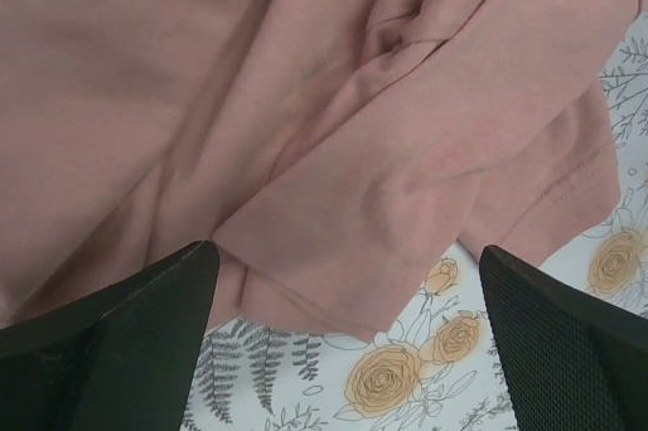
The TCP must translate sideways to align with the pink cloth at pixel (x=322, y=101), by 9 mm to the left.
The remaining forward travel before the fingers are even with the pink cloth is 58 mm.
